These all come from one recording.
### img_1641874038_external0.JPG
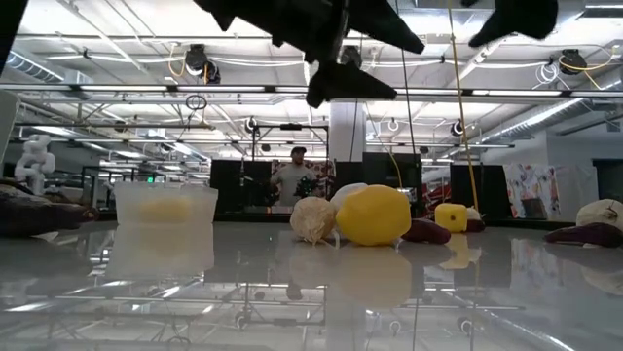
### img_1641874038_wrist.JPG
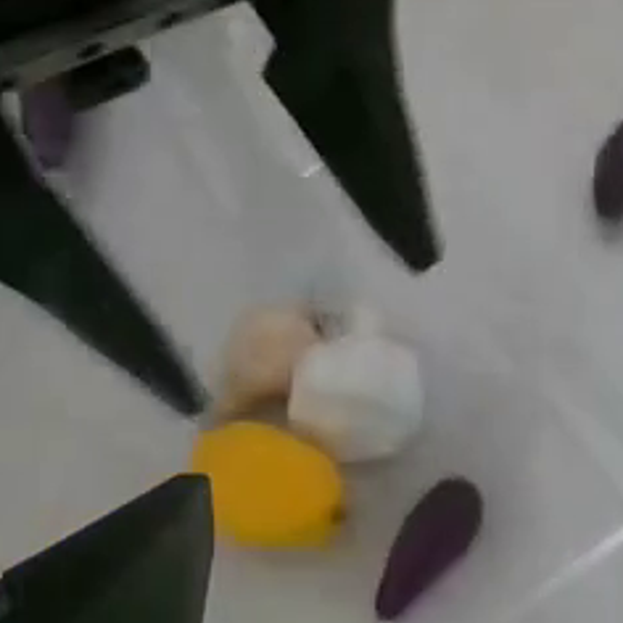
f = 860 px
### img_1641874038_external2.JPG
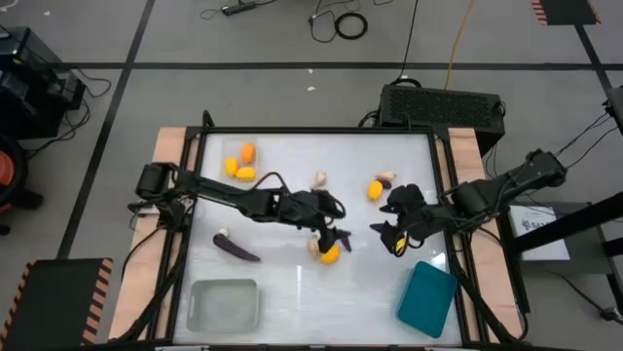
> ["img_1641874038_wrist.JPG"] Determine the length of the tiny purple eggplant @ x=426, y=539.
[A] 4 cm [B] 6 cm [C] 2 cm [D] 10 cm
B
